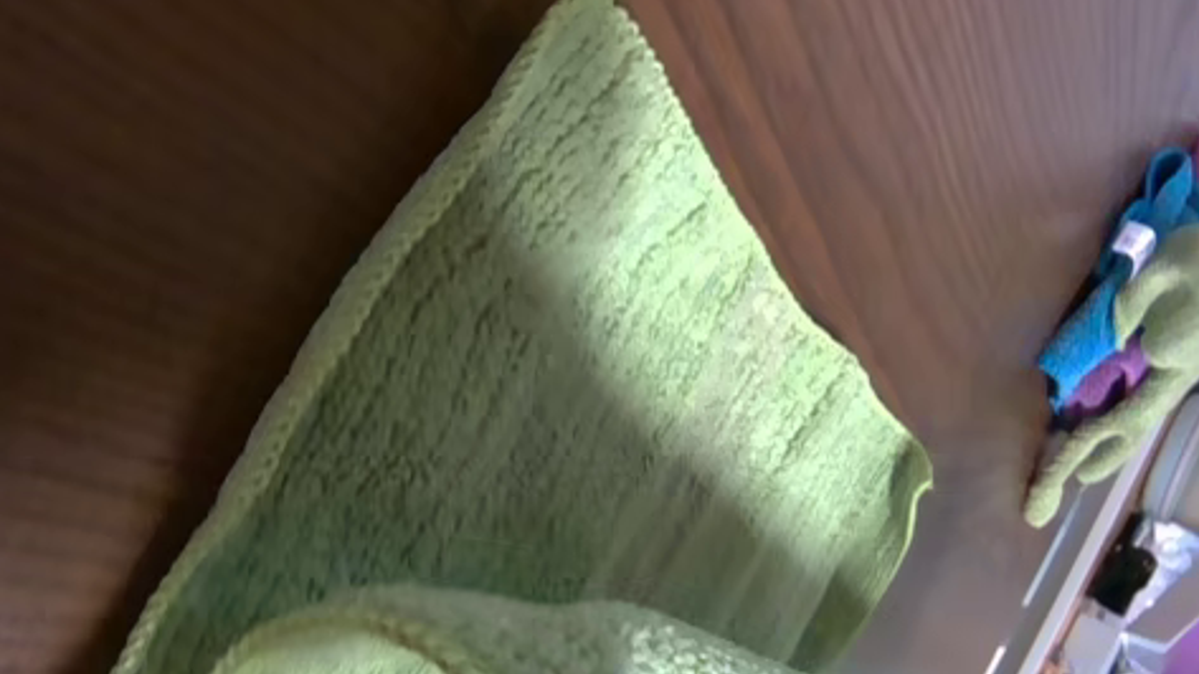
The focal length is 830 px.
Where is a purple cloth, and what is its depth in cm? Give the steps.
Position in the image: (1109, 383)
Endpoints: (1066, 417), (1143, 355)
Apparent span = sqrt((1143 - 1066)**2 + (417 - 355)**2) = 99 px
True span ~ 5.8 cm
Depth = focal length * true span / apparent span = 830 * 5.8 / 99 = 48.6 cm
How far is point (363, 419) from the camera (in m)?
0.136
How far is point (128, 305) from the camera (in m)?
0.105
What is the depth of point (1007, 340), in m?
0.401
